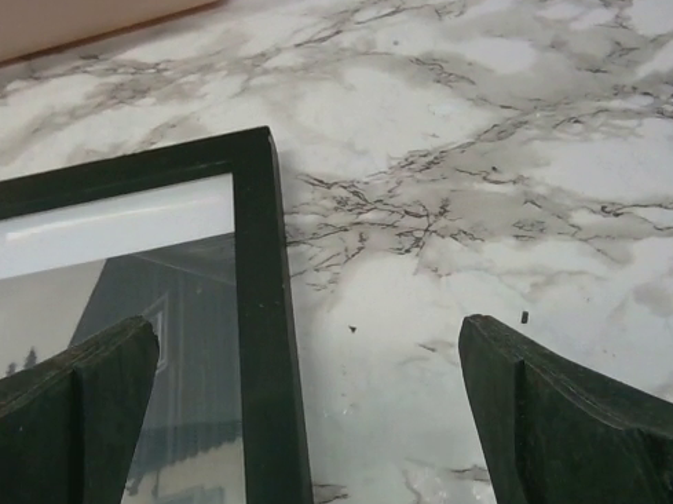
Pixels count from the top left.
**Not the pixel distance, the real one: how far is pixel (635, 339) from pixel (420, 426)? Answer in a sentence.**
Measured in 3D, the distance from pixel (635, 339) to pixel (420, 426) is 9.1 centimetres.

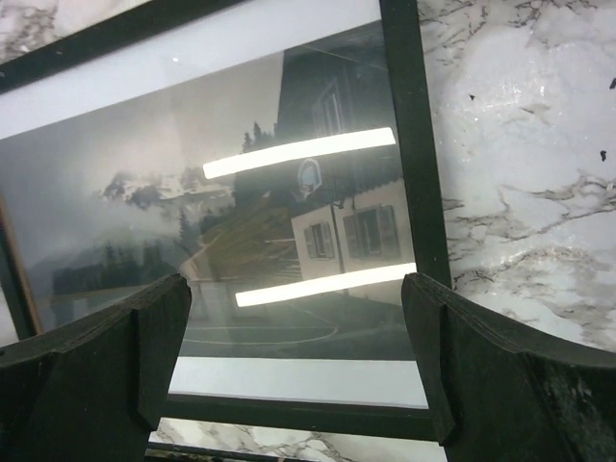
**Not the pixel distance, the real one: how far is pixel (97, 321) from pixel (103, 385)? Answer in a sentence.**
Measured in 3D, the distance from pixel (97, 321) to pixel (103, 385) is 1.6 centimetres.

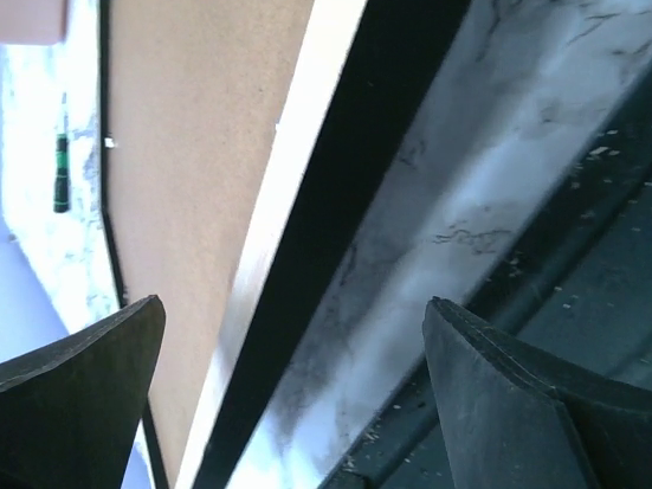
**Not the pixel distance, the real one: how far is pixel (443, 68) from pixel (418, 454)? Answer in a sentence.**
Measured in 3D, the distance from pixel (443, 68) to pixel (418, 454) is 22.2 centimetres.

